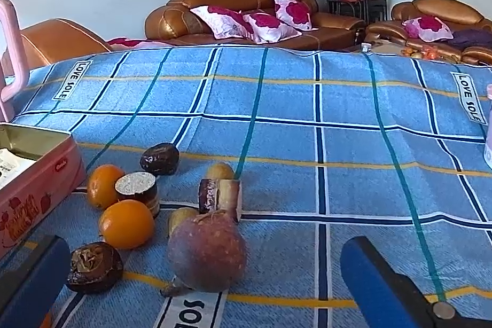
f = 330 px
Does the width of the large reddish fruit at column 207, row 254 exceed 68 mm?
No.
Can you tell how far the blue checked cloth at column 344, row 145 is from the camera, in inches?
The camera is 12.8 in from the blue checked cloth at column 344, row 145.
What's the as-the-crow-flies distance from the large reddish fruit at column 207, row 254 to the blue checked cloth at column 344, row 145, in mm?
That's roughly 219 mm.
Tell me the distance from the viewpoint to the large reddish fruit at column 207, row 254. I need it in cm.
Somewhere near 17.2 cm.
